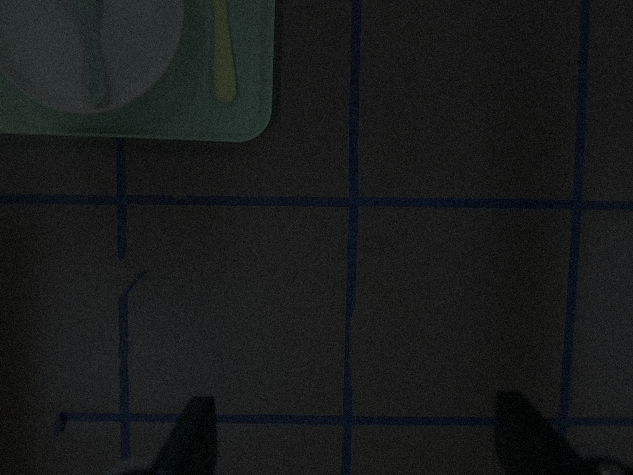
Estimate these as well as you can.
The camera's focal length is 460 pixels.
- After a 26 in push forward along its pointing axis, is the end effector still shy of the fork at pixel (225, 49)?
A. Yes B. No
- B.
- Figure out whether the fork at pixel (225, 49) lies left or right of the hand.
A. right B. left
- B.
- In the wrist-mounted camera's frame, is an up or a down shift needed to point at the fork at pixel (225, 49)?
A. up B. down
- A.
